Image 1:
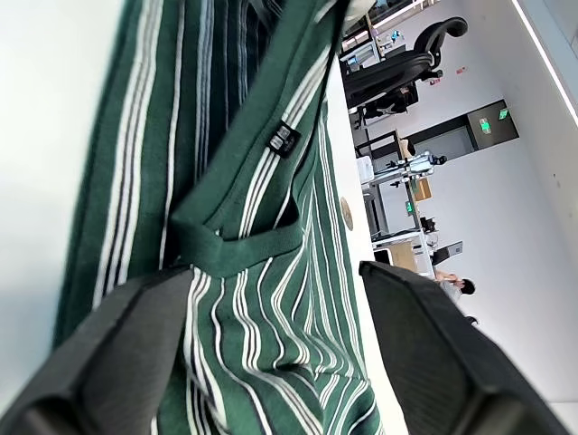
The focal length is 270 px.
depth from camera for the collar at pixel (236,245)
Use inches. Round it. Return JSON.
{"value_in": 5}
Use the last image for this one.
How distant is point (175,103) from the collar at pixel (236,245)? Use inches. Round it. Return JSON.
{"value_in": 3}
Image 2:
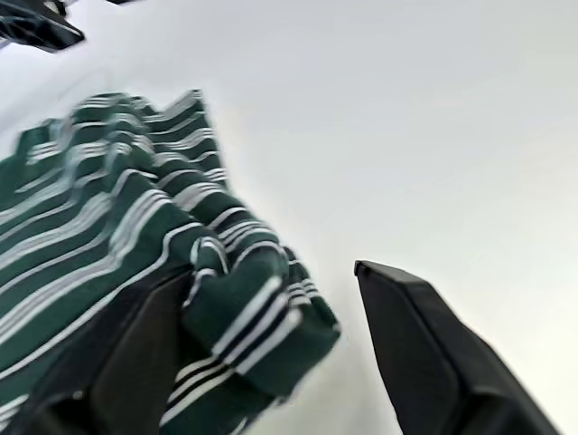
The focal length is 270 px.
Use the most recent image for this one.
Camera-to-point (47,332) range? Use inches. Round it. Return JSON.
{"value_in": 5}
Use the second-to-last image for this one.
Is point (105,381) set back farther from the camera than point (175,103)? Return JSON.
{"value": false}
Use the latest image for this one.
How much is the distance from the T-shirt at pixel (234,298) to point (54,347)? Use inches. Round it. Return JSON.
{"value_in": 4}
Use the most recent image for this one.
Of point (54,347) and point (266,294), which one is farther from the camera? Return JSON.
{"value": "point (54,347)"}
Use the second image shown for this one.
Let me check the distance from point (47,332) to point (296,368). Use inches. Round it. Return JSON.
{"value_in": 4}
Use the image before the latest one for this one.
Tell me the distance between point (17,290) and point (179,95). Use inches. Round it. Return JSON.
{"value_in": 4}
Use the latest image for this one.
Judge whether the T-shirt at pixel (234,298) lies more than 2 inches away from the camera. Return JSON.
{"value": true}
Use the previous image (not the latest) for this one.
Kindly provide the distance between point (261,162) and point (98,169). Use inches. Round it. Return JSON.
{"value_in": 3}
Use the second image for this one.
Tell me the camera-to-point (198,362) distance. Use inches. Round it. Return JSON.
{"value_in": 3}
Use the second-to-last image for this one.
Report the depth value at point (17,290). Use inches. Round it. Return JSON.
{"value_in": 3}
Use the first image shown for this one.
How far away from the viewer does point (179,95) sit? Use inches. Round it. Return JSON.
{"value_in": 6}
